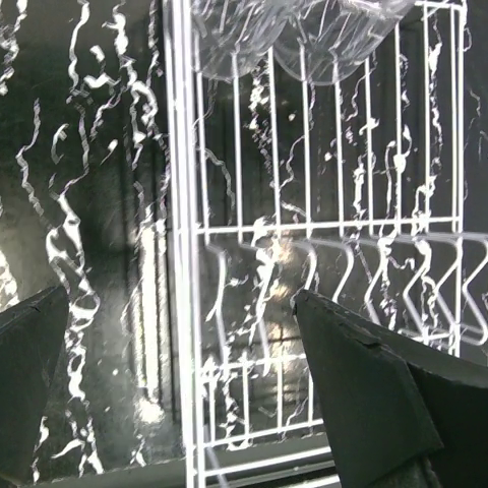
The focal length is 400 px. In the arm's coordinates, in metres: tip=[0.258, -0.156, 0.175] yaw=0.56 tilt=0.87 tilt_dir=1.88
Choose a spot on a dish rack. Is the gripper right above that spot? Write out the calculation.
Dish rack: at (346, 210)
Spot straight below the gripper: (124, 264)
Error right in the picture: about 0.200 m
Error up in the picture: about 0.048 m
Picture right, in the arm's axes = (cos(yaw), sin(yaw)) = (cos(0.56), sin(0.56)) = (0.847, 0.531)
Picture up, in the arm's axes = (-sin(yaw), cos(yaw)) = (-0.531, 0.847)
Move = error right * picture right + error up * picture up = 0.200 * (0.847, 0.531) + 0.048 * (-0.531, 0.847) = (0.144, 0.147) m
Target = tip + move = (0.258, -0.156) + (0.144, 0.147) = (0.402, -0.009) m
Distance to move = sqrt(0.144^2 + 0.147^2) = 0.206 m
Lined up (within 0.02 m)? 0.206 >= 0.02, so no
